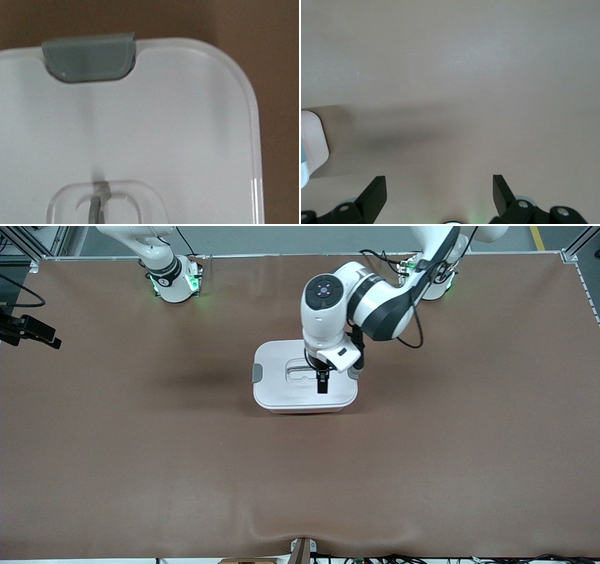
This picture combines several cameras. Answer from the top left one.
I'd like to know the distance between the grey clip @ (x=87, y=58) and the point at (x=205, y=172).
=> Approx. 11.6 cm
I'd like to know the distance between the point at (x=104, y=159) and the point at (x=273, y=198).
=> Approx. 23.4 cm
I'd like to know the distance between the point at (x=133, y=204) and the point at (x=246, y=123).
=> Approx. 10.2 cm
